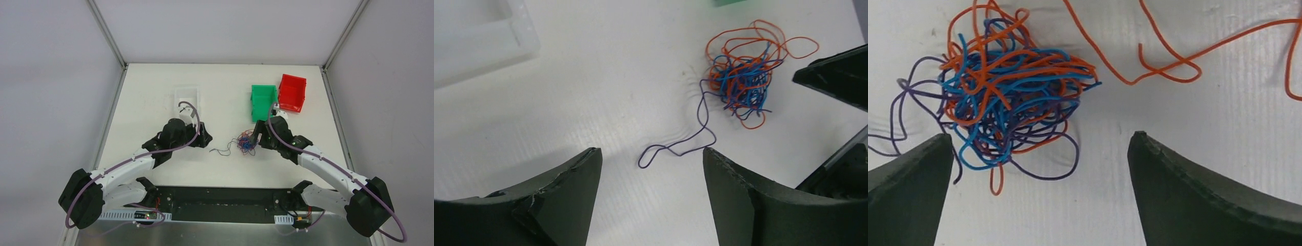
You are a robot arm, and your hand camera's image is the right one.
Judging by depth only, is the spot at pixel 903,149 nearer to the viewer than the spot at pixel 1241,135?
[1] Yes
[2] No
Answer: [2]
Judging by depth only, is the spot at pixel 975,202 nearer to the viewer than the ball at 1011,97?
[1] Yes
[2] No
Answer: [2]
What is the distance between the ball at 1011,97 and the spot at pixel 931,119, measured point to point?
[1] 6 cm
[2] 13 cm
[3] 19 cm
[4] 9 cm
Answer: [4]
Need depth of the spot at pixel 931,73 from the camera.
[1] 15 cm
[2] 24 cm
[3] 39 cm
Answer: [2]
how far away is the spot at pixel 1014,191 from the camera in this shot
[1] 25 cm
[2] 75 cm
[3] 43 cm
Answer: [1]
